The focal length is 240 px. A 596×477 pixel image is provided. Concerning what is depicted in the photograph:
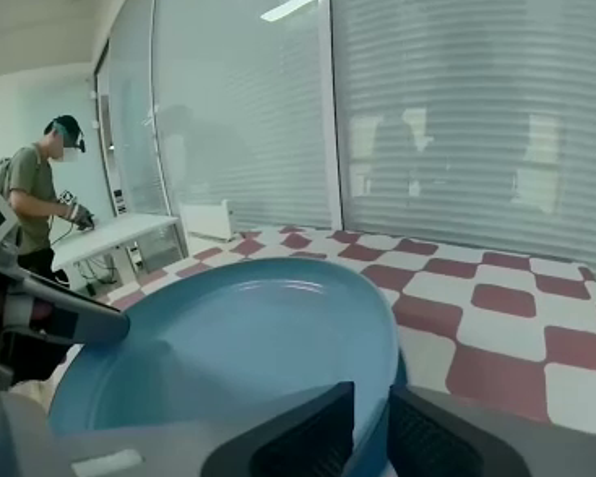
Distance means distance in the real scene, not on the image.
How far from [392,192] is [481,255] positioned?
23.2 cm

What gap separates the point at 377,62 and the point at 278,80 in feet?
0.923

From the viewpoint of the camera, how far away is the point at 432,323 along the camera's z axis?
0.733 feet

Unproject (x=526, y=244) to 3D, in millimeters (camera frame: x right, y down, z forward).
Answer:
(421, -2, 330)

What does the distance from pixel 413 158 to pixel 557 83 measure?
303 mm

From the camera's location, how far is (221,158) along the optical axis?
2.899ft

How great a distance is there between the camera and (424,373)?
0.166 metres

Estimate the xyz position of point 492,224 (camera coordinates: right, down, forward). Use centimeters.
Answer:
(36.3, -3.7, 37.1)

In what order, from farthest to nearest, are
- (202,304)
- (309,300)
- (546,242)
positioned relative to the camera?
(546,242), (202,304), (309,300)

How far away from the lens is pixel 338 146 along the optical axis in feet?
1.830

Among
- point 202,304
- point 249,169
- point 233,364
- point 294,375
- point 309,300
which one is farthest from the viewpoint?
point 249,169

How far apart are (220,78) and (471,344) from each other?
0.972 meters

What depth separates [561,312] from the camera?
0.171 metres

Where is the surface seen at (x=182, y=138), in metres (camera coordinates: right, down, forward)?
(-0.497, -0.417, 1.040)

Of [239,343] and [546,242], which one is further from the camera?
[546,242]

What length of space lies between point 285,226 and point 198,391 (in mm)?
558

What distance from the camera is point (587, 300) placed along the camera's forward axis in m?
0.168

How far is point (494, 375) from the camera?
13.9cm

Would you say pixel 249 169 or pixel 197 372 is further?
pixel 249 169

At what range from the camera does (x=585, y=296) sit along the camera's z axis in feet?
0.580

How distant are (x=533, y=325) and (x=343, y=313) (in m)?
0.216

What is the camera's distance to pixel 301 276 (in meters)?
0.227

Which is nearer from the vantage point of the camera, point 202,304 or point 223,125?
point 202,304
